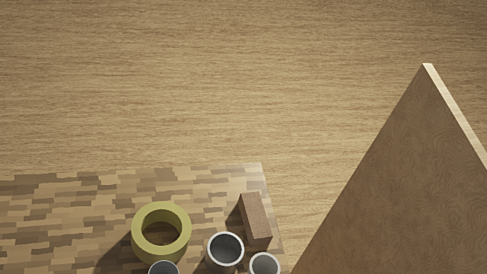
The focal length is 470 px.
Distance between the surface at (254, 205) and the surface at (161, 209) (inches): 7
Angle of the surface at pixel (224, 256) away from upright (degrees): 90
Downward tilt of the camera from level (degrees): 49
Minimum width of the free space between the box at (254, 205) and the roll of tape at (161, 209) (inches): 5
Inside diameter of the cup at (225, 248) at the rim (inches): 2
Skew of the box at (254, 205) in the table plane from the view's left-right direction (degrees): 76
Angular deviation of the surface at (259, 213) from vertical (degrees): 90
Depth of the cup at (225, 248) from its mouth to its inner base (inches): 2
